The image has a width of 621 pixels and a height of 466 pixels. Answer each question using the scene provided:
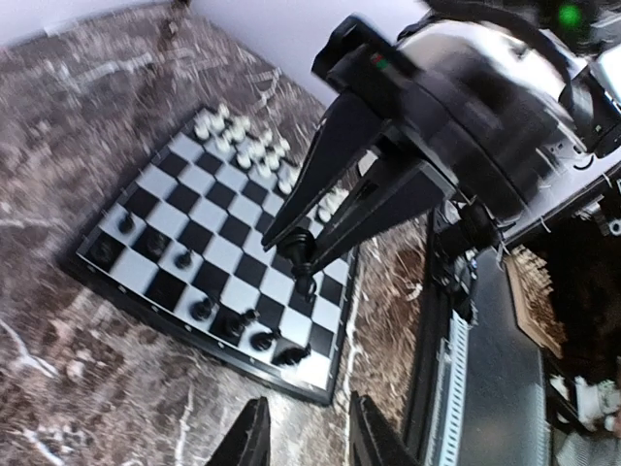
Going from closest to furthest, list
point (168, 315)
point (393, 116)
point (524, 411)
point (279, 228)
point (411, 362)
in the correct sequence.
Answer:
point (393, 116) → point (279, 228) → point (168, 315) → point (411, 362) → point (524, 411)

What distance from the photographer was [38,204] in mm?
240

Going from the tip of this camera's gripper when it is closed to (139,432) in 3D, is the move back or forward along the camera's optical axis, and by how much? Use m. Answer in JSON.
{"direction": "forward", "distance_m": 0.112}

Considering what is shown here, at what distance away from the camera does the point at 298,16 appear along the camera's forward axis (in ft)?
1.923

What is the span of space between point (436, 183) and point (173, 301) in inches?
8.86

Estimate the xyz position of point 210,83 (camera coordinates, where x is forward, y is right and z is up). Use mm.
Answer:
(467, -143, 232)

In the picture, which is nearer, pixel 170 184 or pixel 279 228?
pixel 279 228

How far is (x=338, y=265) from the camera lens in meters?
0.396

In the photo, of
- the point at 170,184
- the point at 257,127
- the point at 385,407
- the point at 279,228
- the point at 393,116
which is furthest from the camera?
the point at 257,127

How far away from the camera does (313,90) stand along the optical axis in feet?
2.108

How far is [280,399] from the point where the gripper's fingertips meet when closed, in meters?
0.220

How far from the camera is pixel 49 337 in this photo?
20.0cm

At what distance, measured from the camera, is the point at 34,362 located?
183 millimetres

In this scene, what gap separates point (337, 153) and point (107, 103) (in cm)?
35.3

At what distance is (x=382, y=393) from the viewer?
0.355 metres

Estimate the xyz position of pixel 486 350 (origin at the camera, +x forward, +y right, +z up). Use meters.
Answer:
(0.522, 0.338, -0.213)

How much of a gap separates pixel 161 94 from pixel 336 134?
371 mm

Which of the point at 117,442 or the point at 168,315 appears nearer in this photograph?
the point at 117,442

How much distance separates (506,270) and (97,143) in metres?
0.905

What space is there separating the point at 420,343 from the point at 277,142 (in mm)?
358

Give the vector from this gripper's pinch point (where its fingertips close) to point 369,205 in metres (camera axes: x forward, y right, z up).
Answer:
(0.045, 0.026, 0.066)

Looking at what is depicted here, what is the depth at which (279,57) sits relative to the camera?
633 mm

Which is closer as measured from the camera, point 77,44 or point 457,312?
point 77,44

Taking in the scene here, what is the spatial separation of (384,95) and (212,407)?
26.1 centimetres

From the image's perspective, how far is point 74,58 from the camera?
33.8cm

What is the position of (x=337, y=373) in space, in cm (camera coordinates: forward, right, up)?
(31.8, 3.5, -14.1)

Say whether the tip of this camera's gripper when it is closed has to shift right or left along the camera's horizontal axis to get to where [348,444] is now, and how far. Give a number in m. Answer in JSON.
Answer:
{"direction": "right", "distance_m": 0.046}
